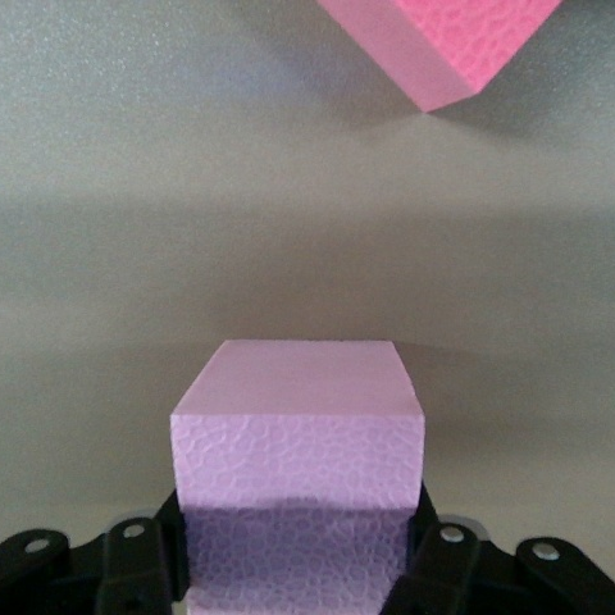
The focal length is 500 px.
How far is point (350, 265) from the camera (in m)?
0.164
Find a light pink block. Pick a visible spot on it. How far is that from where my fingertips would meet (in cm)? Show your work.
Where the fingertips would meet: at (305, 500), depth ~ 16.4 cm
Light pink block: at (297, 436), depth ~ 11.4 cm
Forward = object depth - fingertip depth = 11.4 - 16.4 = -5.0 cm
Right of the fingertips ~ 0.1 cm
Down from the fingertips ~ -3.4 cm
Straight-line distance = sqrt(forward**2 + right**2 + down**2) = sqrt((-5.0)**2 + 0.1**2 + (-3.4)**2) = 6.0 cm
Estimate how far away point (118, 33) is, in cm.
14.1
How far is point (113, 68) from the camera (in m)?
0.144
